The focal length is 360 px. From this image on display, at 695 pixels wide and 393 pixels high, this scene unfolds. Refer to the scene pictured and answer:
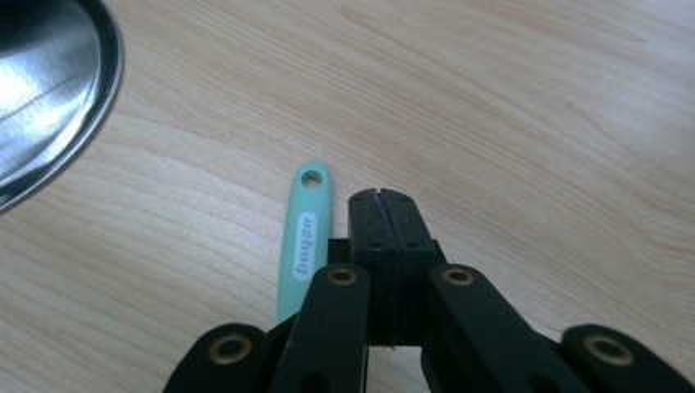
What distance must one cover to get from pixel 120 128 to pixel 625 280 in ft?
0.689

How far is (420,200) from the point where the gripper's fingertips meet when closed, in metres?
0.036

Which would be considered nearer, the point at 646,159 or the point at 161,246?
the point at 161,246

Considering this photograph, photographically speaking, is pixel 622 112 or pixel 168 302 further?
pixel 622 112

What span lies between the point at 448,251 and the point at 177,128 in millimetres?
121

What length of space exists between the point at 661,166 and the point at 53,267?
245 millimetres

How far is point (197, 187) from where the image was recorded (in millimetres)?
141

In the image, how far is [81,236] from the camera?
0.132m

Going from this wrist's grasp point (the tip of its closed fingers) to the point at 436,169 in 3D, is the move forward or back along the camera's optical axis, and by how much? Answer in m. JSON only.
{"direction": "forward", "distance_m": 0.035}

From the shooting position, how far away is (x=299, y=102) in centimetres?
15.7

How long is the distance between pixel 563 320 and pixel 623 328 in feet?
0.071

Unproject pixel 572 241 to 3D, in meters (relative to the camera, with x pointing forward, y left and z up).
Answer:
(0.138, -0.088, -0.018)

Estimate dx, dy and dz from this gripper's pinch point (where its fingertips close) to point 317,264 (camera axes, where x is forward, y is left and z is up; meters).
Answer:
(0.012, 0.019, -0.017)

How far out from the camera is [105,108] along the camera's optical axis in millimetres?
151

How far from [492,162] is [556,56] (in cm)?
7.1

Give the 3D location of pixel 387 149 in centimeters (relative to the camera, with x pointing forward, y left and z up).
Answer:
(15.0, -1.7, 1.9)

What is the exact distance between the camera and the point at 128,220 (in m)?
0.135

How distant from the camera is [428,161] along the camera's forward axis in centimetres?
14.8

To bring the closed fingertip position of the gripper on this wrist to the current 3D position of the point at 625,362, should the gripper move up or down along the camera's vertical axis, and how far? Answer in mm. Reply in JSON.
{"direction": "down", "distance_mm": 18}

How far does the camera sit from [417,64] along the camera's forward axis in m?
0.167

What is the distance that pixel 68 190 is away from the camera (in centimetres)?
13.8

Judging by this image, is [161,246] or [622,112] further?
[622,112]

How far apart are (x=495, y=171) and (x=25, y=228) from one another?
0.604 ft

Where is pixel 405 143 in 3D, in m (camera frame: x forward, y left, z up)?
(0.151, -0.025, 0.022)

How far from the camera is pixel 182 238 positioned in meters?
0.133
